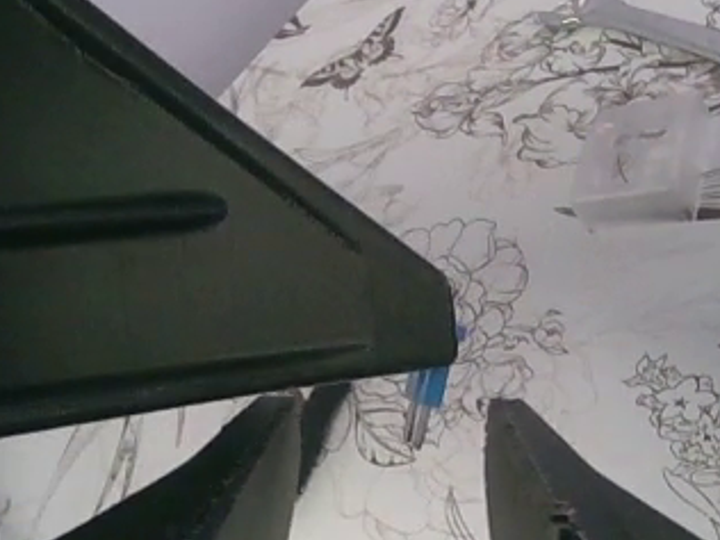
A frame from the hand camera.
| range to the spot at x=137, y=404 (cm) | 11 |
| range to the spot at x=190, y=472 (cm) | 10 |
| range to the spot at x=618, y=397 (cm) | 33 |
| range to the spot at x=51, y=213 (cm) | 11 |
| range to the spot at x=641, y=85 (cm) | 43 |
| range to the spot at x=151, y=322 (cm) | 11 |
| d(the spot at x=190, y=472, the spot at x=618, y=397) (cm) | 25 |
